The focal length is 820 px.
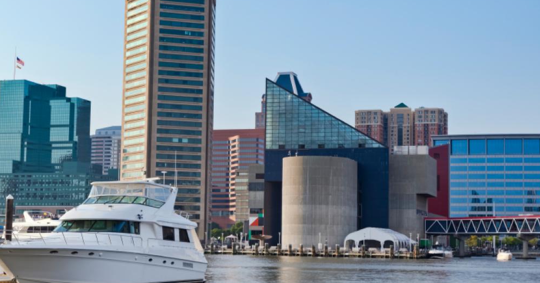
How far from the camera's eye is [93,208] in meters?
46.4

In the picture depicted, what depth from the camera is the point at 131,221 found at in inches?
1817

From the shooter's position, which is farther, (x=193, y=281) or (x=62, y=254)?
(x=193, y=281)

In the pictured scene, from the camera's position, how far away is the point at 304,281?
65624 mm

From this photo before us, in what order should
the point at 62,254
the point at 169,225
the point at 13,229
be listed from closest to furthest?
the point at 62,254 → the point at 169,225 → the point at 13,229

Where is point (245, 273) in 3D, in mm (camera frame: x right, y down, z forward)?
(-2337, 12590, 77820)

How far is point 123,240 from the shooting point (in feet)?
147

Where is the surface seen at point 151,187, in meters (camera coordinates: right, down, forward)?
(-7.12, 2.77, 49.20)

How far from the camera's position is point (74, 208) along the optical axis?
46.6 m

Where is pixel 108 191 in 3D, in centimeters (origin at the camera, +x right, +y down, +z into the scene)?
(-978, 305, 4942)

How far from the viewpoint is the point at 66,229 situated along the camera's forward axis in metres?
45.4

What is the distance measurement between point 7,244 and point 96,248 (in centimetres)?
450

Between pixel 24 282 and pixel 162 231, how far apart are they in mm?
8880

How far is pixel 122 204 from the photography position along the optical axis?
155 ft

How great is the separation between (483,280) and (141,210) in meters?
40.5

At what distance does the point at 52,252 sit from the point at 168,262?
30.1 feet

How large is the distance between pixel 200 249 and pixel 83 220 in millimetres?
10927

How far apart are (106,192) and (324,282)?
75.1ft

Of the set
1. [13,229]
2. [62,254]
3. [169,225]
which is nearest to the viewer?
[62,254]

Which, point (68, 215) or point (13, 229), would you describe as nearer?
point (68, 215)

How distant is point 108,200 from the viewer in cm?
4826

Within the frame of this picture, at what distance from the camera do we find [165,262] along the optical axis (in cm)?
4826

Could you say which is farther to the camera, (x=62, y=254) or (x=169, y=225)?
(x=169, y=225)
